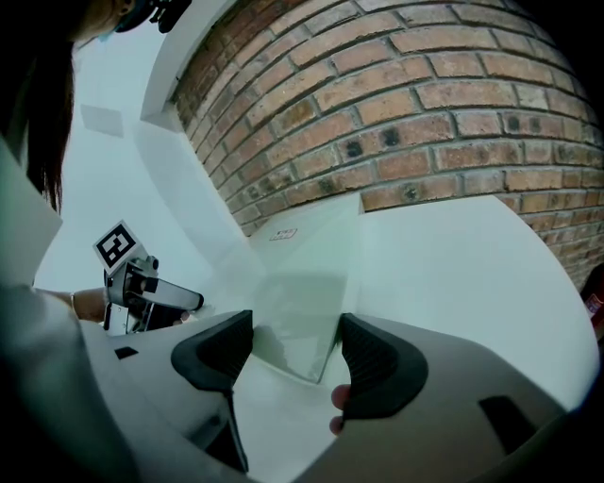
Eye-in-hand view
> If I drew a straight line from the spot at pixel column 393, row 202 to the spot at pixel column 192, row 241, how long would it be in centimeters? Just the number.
61.5
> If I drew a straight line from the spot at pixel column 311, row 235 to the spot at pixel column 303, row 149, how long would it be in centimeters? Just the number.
24.1
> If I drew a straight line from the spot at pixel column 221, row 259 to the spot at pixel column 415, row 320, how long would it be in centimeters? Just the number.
59.0
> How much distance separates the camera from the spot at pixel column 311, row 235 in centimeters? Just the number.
15.8
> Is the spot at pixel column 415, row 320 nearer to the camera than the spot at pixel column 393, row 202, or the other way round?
spot at pixel column 415, row 320
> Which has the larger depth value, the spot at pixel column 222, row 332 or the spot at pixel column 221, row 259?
spot at pixel column 221, row 259
